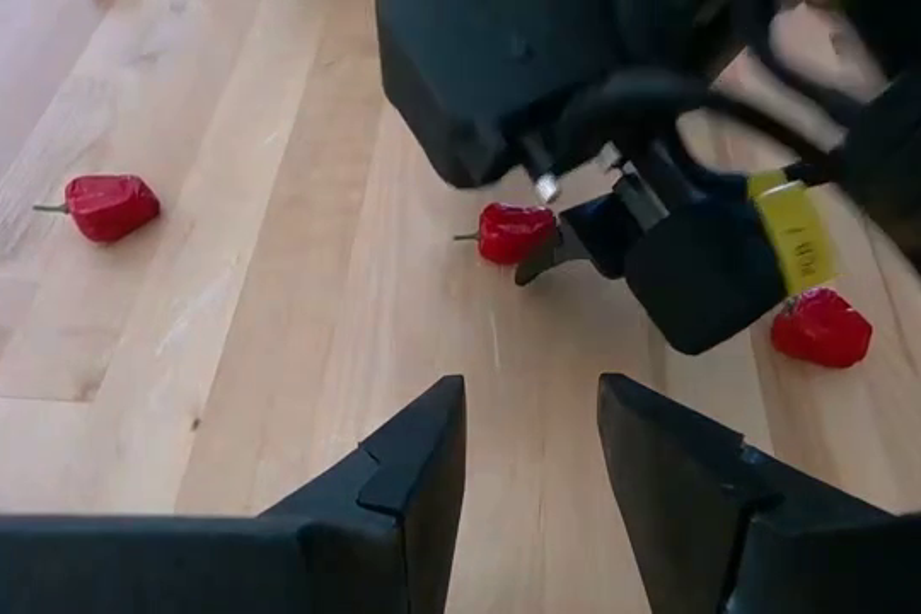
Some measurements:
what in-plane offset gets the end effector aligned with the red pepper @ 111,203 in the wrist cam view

left: 7.0 inches / up: 0.7 inches

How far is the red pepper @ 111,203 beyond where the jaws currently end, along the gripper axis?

6.1 inches

